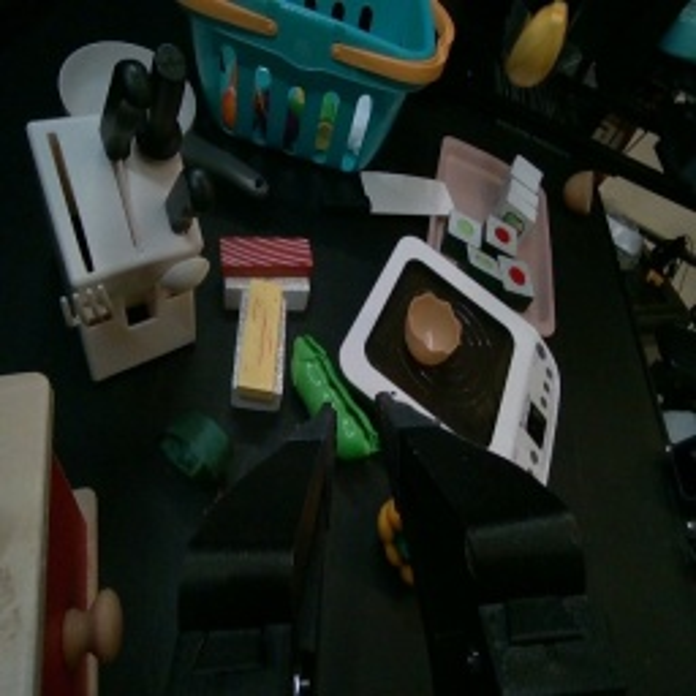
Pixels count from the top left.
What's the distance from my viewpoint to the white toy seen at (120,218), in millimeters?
Roughly 211 millimeters

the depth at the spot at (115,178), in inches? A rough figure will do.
Roughly 8 inches

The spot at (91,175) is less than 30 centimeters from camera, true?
Yes

